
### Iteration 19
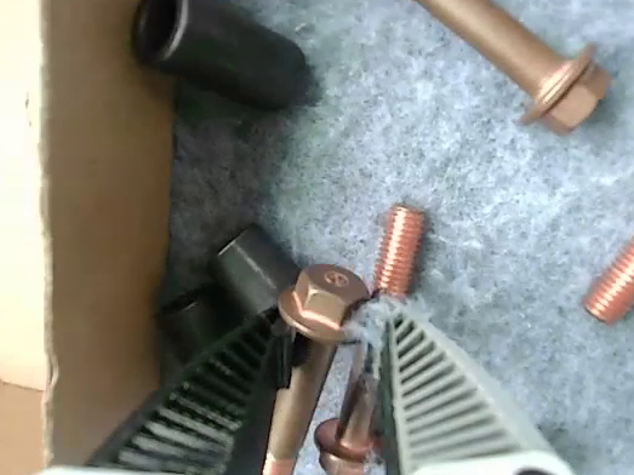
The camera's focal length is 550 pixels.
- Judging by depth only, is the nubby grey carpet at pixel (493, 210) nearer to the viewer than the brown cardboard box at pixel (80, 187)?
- No.
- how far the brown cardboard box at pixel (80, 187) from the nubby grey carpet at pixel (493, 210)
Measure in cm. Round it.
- About 9 centimeters.

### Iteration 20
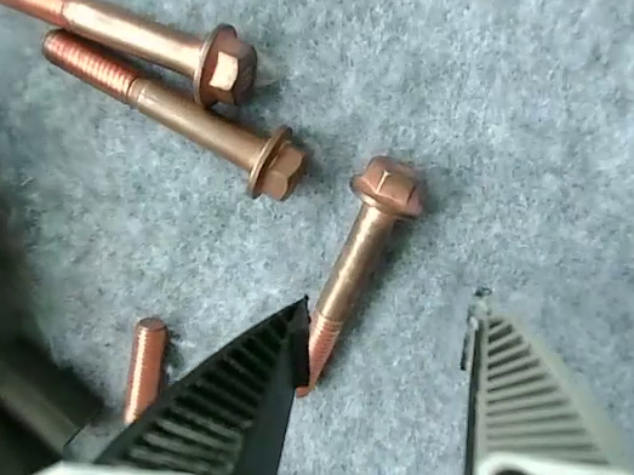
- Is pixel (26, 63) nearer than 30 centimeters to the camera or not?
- Yes.
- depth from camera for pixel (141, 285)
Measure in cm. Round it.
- About 17 centimeters.
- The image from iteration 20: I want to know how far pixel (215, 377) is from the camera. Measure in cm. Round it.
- About 11 centimeters.

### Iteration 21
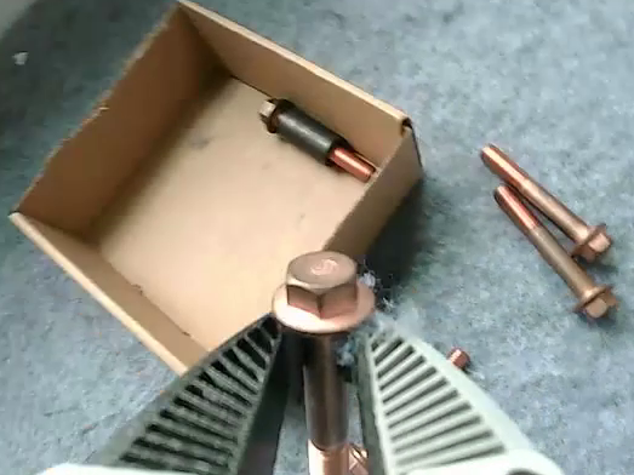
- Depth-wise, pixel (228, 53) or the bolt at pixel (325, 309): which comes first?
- The bolt at pixel (325, 309).
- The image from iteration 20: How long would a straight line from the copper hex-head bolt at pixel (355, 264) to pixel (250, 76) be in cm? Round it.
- About 6 centimeters.
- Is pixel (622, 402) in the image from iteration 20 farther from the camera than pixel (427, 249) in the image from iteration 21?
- No.
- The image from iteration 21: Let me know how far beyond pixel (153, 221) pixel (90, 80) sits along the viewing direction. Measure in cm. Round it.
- About 5 centimeters.
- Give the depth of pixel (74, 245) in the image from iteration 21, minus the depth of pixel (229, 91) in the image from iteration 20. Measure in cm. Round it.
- 17 centimeters.
